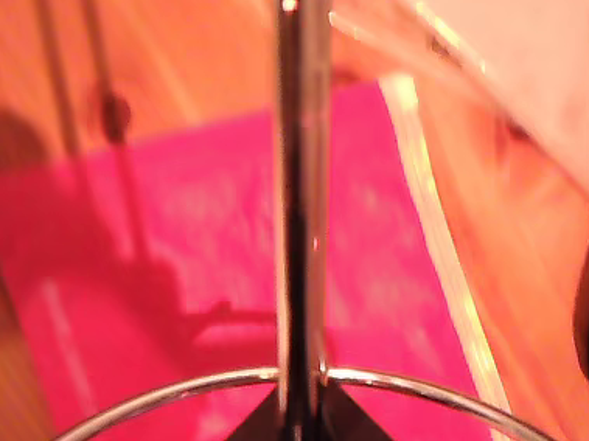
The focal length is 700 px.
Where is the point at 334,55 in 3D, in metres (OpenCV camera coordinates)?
(0.016, -0.067, 0.287)

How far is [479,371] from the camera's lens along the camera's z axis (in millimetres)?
291

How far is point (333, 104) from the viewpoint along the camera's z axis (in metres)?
0.284

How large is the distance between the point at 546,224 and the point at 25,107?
219 mm

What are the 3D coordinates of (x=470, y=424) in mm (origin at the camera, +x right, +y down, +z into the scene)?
(73, 85, 288)

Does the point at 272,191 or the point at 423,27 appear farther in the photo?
the point at 423,27

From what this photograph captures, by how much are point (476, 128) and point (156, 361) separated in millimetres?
166

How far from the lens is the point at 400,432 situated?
277mm

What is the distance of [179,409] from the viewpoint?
25.1cm

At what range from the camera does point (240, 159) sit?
0.883 feet

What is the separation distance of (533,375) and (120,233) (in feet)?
0.604

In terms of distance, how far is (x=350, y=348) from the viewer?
275mm

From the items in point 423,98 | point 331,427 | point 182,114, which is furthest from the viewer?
point 423,98

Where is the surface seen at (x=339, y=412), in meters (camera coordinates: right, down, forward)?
(0.007, 0.031, 0.113)

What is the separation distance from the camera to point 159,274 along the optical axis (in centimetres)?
25.4

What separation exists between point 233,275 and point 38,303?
0.069m

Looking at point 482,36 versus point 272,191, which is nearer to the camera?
point 272,191

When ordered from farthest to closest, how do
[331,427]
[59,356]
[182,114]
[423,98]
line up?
1. [423,98]
2. [182,114]
3. [59,356]
4. [331,427]

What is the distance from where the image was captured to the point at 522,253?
30.7cm

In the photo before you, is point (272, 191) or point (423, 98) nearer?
point (272, 191)

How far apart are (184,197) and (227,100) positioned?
4.2cm

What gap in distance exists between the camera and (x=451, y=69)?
30.4 centimetres
